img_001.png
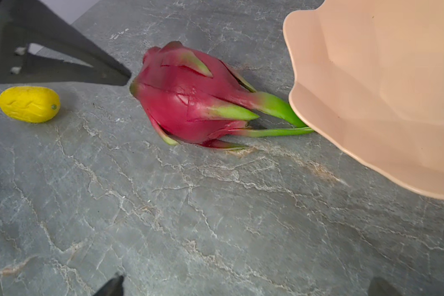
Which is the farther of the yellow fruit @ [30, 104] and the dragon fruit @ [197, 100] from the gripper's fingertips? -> the yellow fruit
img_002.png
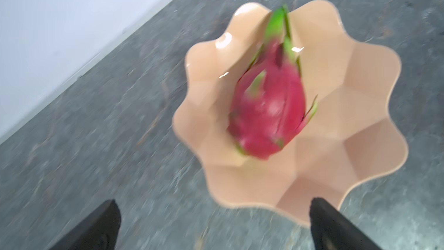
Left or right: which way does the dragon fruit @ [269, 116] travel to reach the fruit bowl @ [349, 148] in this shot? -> right
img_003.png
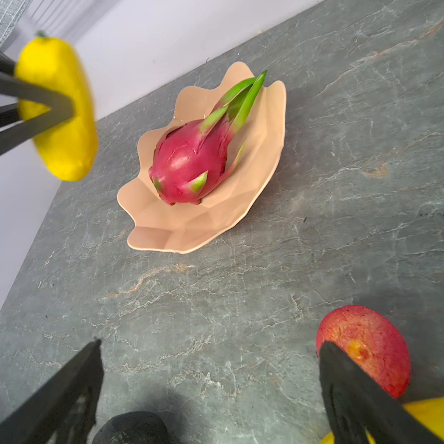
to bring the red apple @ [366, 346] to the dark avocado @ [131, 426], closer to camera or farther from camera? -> farther
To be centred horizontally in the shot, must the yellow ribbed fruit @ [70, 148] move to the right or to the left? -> right
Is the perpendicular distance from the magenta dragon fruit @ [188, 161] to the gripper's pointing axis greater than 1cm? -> yes
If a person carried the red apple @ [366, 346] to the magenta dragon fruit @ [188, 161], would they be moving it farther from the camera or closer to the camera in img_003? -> farther
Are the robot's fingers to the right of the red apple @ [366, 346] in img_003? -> no
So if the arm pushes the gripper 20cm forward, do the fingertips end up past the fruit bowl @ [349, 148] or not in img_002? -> yes
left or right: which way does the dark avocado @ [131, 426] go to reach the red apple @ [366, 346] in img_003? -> right
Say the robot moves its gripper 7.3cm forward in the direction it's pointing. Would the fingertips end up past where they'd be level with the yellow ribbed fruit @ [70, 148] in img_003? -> no
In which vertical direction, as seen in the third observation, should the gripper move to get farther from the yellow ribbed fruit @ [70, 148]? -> down
